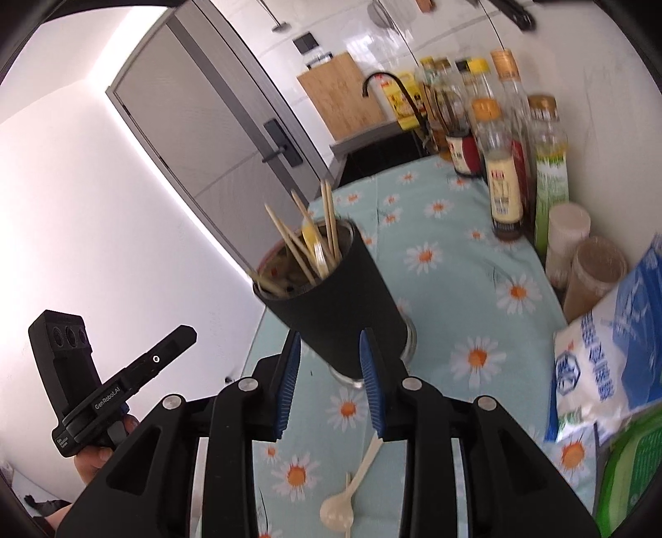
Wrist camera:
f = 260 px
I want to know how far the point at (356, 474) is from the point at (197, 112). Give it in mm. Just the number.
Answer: 1524
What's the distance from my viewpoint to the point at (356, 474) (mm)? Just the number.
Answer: 195
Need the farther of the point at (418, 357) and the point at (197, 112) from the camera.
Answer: point at (197, 112)
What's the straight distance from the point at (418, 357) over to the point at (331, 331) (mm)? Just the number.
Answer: 123
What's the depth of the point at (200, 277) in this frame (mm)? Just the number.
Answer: 1504
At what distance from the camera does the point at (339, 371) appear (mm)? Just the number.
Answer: 256
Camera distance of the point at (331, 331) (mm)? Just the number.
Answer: 205
